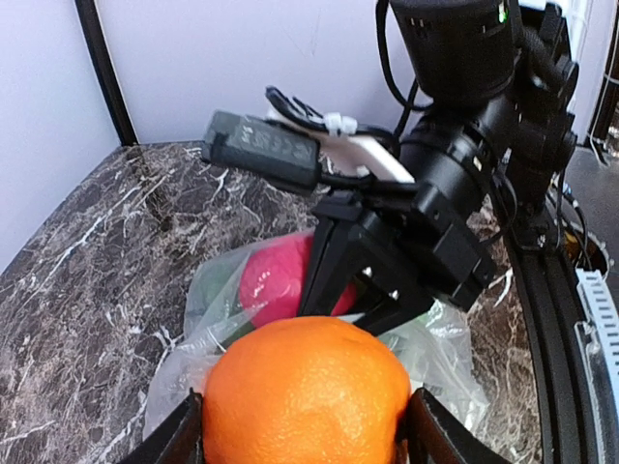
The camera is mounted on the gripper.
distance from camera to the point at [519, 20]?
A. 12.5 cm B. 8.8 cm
A. 12.5 cm
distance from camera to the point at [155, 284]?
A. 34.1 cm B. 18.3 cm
A. 34.1 cm
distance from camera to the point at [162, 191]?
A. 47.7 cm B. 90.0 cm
A. 47.7 cm
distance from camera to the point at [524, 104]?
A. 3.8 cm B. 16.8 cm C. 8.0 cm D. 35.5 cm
B. 16.8 cm
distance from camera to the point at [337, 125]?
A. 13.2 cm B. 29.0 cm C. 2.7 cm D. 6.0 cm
A. 13.2 cm
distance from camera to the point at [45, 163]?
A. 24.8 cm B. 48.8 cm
B. 48.8 cm
